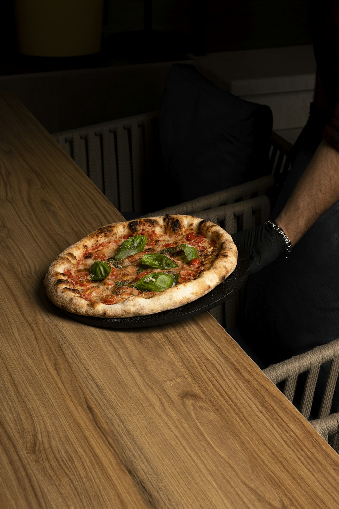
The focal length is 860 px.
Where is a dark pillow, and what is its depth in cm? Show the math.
Position in the image: (207, 138)
Edge pixels: (192, 66), (217, 190)
Size in the image = sqrt((217 - 192)**2 + (190 - 66)**2) = 126 px
Actual size ~ 27.9 cm
Distance = focal length * actual size / size in the image = 860 * 27.9 / 126 = 190.4 cm
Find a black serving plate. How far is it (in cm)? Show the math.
Position in the image: (183, 310)
Edge pixels: (73, 319), (247, 276)
Size in the image = sqrt((247 - 73)**2 + (319 - 276)**2) = 179 px
Actual size ~ 25.6 cm
Distance = focal length * actual size / size in the image = 860 * 25.6 / 179 = 123.0 cm
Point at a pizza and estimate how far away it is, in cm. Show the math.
Position in the image: (142, 266)
Edge pixels: (44, 286), (235, 246)
Size in the image = sqrt((235 - 44)**2 + (286 - 246)**2) = 195 px
Actual size ~ 29.6 cm
Distance = focal length * actual size / size in the image = 860 * 29.6 / 195 = 130.5 cm
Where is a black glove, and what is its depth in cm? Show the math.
Position in the image: (261, 245)
Edge pixels: (231, 235), (285, 254)
Size in the image = sqrt((285 - 231)**2 + (254 - 235)**2) = 57 px
Actual size ~ 10.2 cm
Distance = focal length * actual size / size in the image = 860 * 10.2 / 57 = 153.9 cm
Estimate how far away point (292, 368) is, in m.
1.25
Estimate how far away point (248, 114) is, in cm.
177.9
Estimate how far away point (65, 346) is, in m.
1.20
